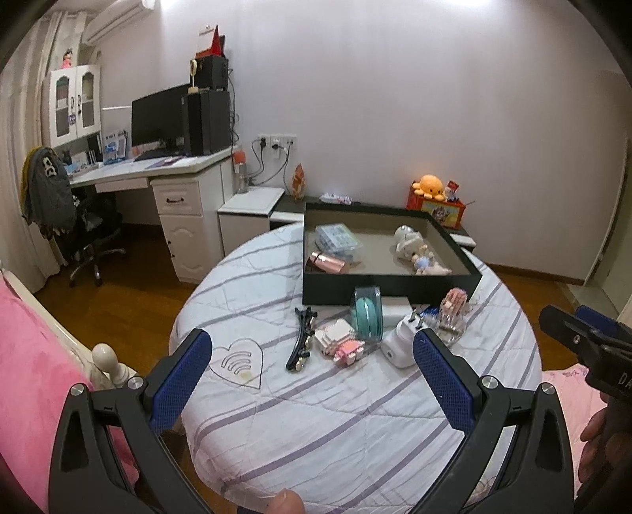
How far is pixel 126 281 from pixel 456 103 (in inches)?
96.76

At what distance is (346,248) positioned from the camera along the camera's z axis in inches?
15.44

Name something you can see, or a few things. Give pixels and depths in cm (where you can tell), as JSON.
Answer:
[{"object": "clear plastic box", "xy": [337, 239]}, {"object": "clear case", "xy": [367, 318]}, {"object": "pink metallic tube", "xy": [330, 263], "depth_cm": 33.9}, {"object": "striped quilt", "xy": [336, 414], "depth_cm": 20.1}]

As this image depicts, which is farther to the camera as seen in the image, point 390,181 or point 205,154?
point 390,181

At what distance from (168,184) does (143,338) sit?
800 millimetres

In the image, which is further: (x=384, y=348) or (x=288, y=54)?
(x=288, y=54)

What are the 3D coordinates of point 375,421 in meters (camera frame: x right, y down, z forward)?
(0.063, 0.157, 0.194)

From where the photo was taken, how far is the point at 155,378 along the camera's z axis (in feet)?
0.213

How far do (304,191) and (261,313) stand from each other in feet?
4.340

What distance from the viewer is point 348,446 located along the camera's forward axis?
172 millimetres

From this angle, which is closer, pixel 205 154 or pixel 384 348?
pixel 384 348

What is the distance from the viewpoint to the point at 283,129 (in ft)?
4.341

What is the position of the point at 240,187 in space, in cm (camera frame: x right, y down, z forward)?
(-43.2, -45.3, 142.8)

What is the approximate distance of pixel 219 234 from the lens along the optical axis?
1.330 metres

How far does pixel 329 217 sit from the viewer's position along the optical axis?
0.500 m

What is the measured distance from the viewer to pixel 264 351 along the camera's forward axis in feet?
0.852

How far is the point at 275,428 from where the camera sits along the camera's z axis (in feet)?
0.612

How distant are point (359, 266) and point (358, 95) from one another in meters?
1.242
